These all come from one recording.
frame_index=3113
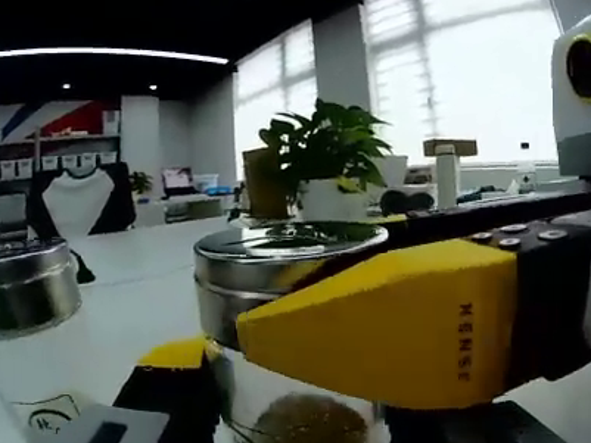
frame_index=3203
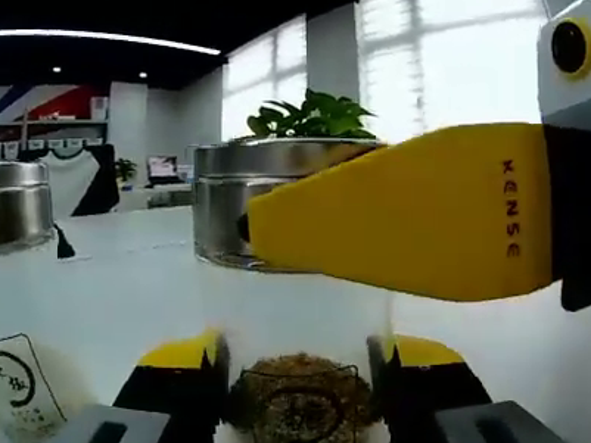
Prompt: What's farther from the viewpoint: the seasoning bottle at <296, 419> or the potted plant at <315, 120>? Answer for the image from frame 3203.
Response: The potted plant lies farther out.

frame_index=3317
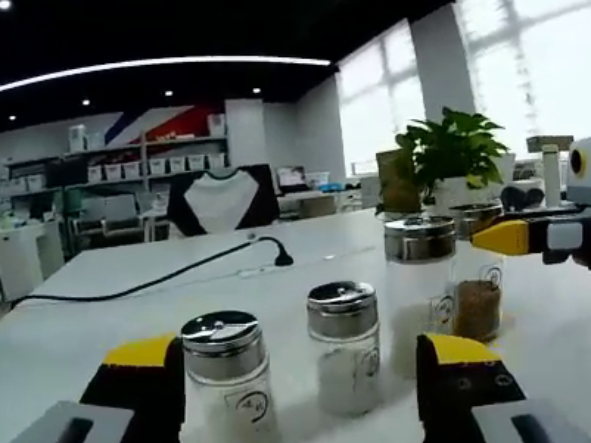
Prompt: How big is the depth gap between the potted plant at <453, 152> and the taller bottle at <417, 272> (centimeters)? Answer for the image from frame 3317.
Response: The gap is 68.8 cm.

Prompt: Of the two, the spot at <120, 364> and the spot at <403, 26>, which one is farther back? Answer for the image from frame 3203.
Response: The spot at <403, 26> sits farther back.

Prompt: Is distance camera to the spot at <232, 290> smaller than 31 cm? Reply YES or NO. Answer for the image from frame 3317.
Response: NO.

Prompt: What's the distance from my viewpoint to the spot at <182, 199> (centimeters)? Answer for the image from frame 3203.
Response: About 348.3 cm.

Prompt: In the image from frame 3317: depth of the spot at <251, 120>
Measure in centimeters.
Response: It's roughly 528.0 cm from the lens.

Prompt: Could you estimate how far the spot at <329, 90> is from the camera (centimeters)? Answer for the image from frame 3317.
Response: I'd estimate 453.0 cm.

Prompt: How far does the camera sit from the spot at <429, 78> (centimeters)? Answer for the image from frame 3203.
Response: I'd say 207.2 cm.

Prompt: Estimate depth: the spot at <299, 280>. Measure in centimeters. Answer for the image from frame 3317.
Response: I'd say 49.9 cm.

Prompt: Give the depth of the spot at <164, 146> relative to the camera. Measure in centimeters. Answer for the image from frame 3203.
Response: Somewhere near 492.5 cm.

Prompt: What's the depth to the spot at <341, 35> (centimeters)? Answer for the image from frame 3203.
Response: 254.6 cm.

